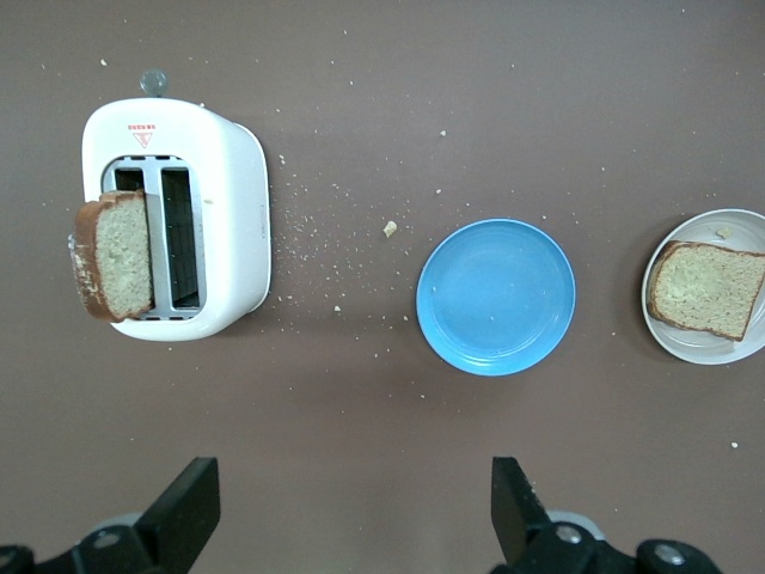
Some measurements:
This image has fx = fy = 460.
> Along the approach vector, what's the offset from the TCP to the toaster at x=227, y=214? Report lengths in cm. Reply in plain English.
The approach-axis offset between the TCP and the toaster at x=227, y=214 is 27.3 centimeters.
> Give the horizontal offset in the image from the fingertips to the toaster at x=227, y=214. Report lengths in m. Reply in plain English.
Taken left-right from the claw, the toaster at x=227, y=214 is located 0.137 meters to the left.
